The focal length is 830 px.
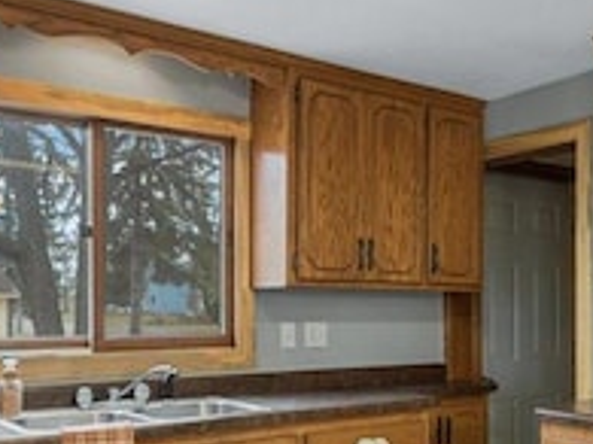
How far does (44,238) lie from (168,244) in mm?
483

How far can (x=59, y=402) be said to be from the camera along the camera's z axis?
3.10 metres

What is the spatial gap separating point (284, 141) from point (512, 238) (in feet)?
5.25

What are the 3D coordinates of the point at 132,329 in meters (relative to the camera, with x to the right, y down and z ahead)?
(-0.62, 0.44, 3.40)

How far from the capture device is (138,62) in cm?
345

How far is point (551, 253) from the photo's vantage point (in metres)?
4.60

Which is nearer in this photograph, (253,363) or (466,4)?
(466,4)

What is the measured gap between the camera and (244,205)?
3661mm

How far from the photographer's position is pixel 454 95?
3968 millimetres

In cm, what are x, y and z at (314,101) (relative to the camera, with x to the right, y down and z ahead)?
(10, -49, 357)

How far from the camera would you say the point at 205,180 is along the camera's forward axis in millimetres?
3661

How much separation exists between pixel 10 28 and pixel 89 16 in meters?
0.28

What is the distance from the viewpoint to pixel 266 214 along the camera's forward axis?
3.58 m

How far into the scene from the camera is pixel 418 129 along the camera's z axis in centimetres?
383

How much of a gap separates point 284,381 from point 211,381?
1.13ft

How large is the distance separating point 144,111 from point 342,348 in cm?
133

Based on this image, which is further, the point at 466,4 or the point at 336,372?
the point at 336,372

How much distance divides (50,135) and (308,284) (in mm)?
1118

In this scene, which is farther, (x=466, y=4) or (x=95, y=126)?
(x=95, y=126)

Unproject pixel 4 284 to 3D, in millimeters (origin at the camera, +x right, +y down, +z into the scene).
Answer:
(-1018, 240, 3198)

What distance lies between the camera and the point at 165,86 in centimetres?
350
